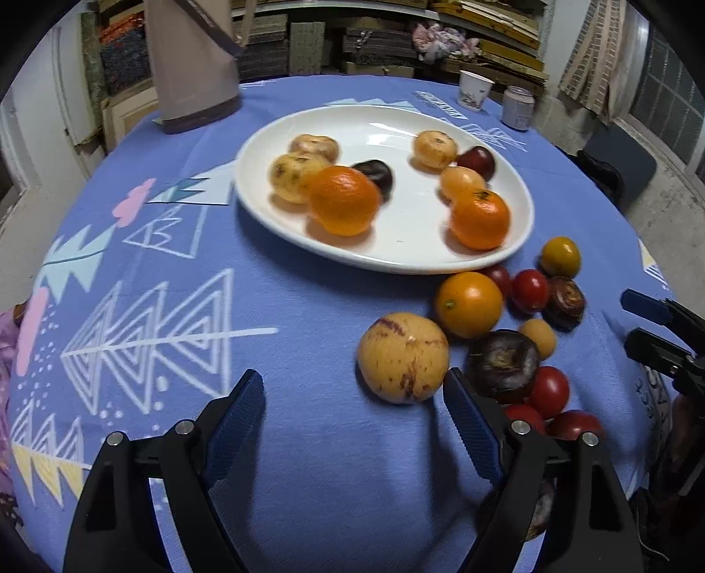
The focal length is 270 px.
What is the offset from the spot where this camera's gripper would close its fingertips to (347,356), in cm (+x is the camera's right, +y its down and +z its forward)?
(-0.3, -0.4, 1.3)

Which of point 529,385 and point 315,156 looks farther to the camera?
point 315,156

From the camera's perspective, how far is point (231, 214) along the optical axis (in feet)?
0.657

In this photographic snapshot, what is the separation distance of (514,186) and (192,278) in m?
0.281

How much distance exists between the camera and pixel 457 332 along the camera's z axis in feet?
0.446

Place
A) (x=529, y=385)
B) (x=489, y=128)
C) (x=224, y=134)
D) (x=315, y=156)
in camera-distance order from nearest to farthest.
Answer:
(x=529, y=385), (x=315, y=156), (x=224, y=134), (x=489, y=128)

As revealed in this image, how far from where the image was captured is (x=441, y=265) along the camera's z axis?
0.136 m

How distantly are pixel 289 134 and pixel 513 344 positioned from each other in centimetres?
26.9

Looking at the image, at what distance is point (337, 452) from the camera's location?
0.115 m

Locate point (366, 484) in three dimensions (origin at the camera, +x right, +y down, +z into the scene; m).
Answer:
(0.006, 0.087, 0.107)

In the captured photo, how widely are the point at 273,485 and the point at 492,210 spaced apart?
0.200 m

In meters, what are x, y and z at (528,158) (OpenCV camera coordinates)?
(0.279, -0.226, 0.322)

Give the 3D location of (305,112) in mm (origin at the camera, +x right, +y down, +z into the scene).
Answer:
(-53, -206, 243)

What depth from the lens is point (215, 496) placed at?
95mm

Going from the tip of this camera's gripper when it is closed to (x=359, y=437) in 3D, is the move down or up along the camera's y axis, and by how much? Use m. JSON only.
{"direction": "down", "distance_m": 0.032}

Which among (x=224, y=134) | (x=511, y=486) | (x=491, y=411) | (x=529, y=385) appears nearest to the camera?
(x=511, y=486)

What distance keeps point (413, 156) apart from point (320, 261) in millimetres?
169

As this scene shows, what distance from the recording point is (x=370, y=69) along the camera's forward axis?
0.993 meters

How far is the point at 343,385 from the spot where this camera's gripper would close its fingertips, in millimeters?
11

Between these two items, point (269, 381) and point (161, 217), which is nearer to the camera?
point (269, 381)

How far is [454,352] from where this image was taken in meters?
0.147

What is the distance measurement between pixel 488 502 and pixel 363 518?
0.066 m

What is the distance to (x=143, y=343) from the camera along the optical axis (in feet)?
0.441

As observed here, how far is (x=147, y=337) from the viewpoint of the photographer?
137mm

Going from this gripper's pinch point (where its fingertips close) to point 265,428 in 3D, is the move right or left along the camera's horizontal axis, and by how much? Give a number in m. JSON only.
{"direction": "left", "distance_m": 0.044}

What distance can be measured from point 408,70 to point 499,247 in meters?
1.446

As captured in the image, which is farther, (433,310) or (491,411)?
(433,310)
